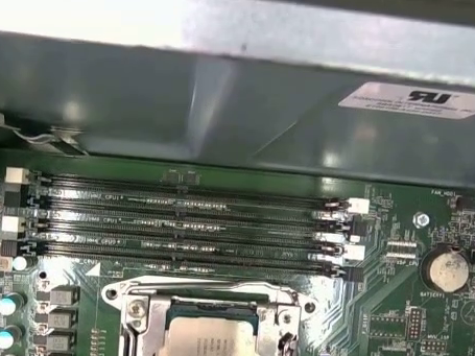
Please tell me the depth of the cpu seen at (x=213, y=355) as seen from the camera. Reply in plain English.
The camera is separated from the cpu seen at (x=213, y=355) by 19.1 cm.
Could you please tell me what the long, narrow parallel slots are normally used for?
They are normally used for holding memory modules.
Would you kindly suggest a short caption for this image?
Inside an open computer case
How wide do my fingers need to spread to hold the round coin battery seen at (x=446, y=269)? Reply in plain English.
The width of the round coin battery seen at (x=446, y=269) is 2.4 cm.
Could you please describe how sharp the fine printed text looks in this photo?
The image is slightly soft, so much of the fine printed text is hard to read.
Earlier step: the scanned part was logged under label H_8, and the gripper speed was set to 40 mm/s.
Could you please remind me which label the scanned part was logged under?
The scanned part was logged under label H_8.
